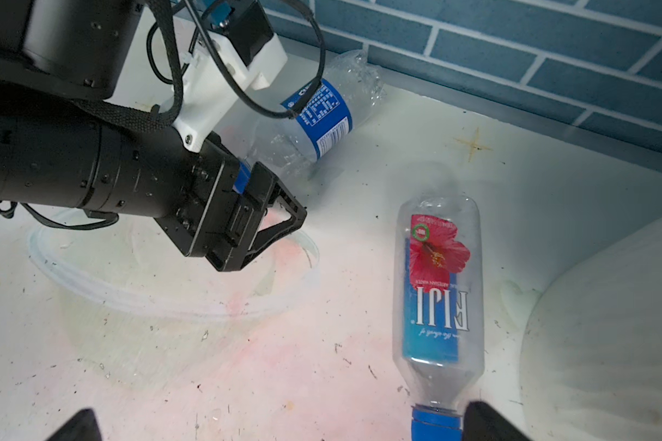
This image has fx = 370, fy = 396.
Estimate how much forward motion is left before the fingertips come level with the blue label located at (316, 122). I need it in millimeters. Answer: 247 mm
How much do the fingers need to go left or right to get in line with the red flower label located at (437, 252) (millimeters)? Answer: 116 mm to the right
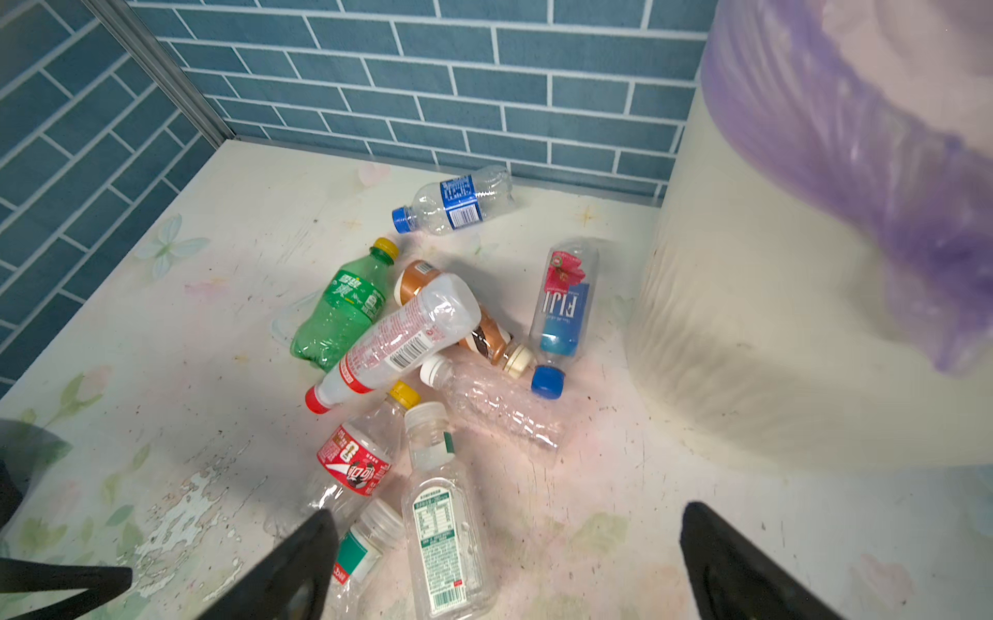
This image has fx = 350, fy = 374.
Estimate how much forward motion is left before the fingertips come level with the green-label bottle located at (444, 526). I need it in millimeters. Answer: 118 mm
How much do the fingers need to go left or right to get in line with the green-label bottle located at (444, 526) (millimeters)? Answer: 46 mm to the left
